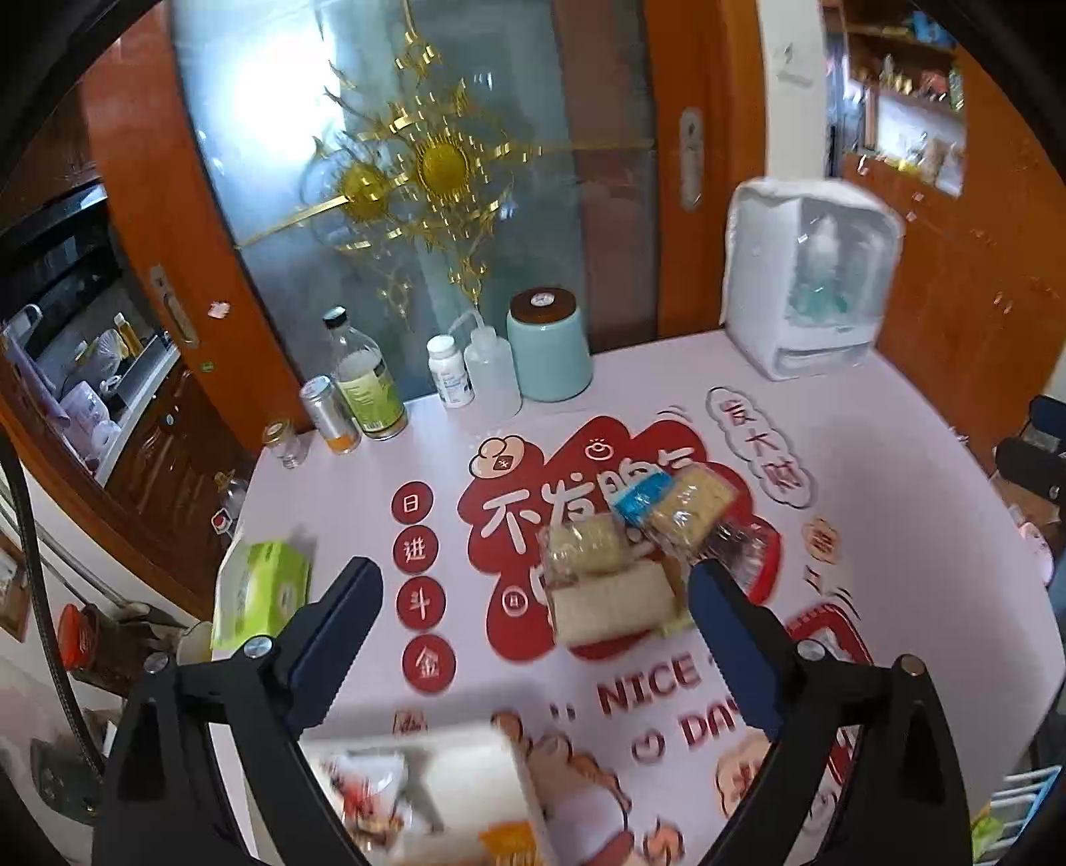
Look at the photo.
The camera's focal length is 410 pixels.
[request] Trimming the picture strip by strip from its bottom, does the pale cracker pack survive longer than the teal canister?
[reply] no
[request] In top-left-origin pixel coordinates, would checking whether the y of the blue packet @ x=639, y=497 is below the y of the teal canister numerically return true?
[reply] no
